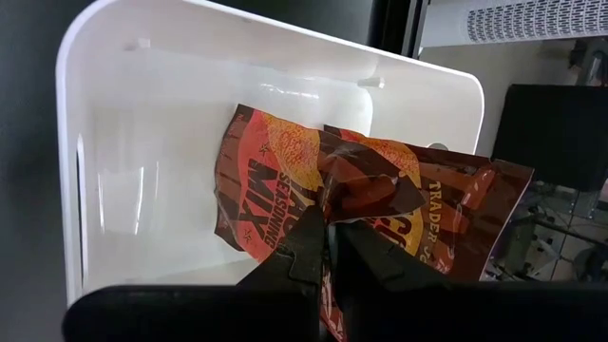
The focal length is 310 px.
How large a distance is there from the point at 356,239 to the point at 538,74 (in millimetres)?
2896

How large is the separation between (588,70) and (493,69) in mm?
908

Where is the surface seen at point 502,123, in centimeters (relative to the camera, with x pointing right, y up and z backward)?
(137.8, 32.6, -212.5)

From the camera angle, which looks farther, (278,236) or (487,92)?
(487,92)

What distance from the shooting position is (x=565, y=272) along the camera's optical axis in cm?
318.2

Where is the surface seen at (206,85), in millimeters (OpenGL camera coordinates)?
(-52, 46, -167)

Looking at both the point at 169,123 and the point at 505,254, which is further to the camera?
the point at 505,254

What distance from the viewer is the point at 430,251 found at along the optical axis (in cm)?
13.6

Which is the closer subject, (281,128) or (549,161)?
(281,128)

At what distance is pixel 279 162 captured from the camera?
0.427 feet

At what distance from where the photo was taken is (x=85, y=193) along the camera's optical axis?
14.3 centimetres

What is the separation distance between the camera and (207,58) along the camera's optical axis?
163 millimetres

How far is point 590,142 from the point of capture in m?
1.746

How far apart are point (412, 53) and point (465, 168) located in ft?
0.419

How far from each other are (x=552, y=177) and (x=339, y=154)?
7.723 ft

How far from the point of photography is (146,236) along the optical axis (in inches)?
6.61

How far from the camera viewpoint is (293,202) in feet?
0.396

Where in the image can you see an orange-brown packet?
(427,204)
